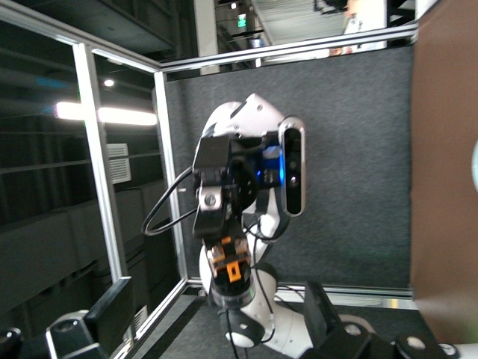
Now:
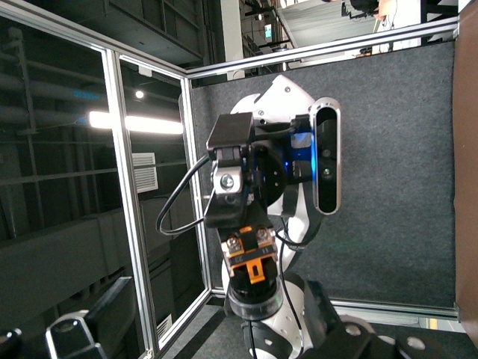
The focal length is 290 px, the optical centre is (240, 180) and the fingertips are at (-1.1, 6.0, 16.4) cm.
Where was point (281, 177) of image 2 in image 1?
[254, 185]
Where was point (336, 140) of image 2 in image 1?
[300, 155]
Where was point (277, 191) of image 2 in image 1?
[250, 198]
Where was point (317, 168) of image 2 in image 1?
[284, 177]
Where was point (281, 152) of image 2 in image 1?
[254, 162]
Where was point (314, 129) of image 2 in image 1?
[282, 145]
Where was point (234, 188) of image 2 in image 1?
[215, 205]
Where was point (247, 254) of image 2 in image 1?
[227, 259]
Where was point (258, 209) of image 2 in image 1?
[235, 223]
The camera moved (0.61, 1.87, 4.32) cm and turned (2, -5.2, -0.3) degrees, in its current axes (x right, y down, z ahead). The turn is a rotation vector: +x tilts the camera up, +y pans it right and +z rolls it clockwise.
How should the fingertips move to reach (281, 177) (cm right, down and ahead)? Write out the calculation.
Same point in image 1: (254, 185)
Lens distortion: small
Corrected for the turn = (254, 185) rotated by (-2, 5.2, 0.3) degrees = (281, 195)
Shift in y = 195 - 177 = 18 px
Pixels from centre = 195 - 180 = 15 px
Depth = (focal length * move down - pixels from centre * move ahead) / shift = (290 * 1.87 - 15 * 4.32) / 18 = (542.3 - 64.8) / 18 = 477.5 / 18 = 26.5 cm
Right of the camera = (x - centre x) * depth / focal length = (281 - 240) * 26.5 / 290 = 3.7 cm
Down from the camera = (y - centre y) * depth / focal length = (177 - 180) * 26.5 / 290 = -0.3 cm
Offset = (right, down, depth) - fingertips = (3.7, -0.3, 26.5) - (-1.1, 6.0, 16.4) = (4.8, -6.3, 10.1) cm
Between the fingers? no
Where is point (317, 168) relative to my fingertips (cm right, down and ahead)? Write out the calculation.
Same point in image 1: (284, 177)
Lens distortion: small
Corrected for the turn = (284, 177) rotated by (-2, 5.2, 0.3) degrees = (311, 187)
Shift in y = 187 - 168 = 19 px
Pixels from centre = 187 - 180 = 7 px
Depth = (focal length * move down - pixels from centre * move ahead) / shift = (290 * 1.87 - 7 * 4.32) / 19 = (542.3 - 30.24) / 19 = 512.06 / 19 = 27.0 cm
Right of the camera = (x - centre x) * depth / focal length = (317 - 240) * 27.0 / 290 = 7.2 cm
Down from the camera = (y - centre y) * depth / focal length = (168 - 180) * 27.0 / 290 = -1.1 cm
Offset = (right, down, depth) - fingertips = (7.2, -1.1, 27.0) - (-1.1, 6.0, 16.4) = (8.3, -7.1, 10.6) cm
Between the fingers? no
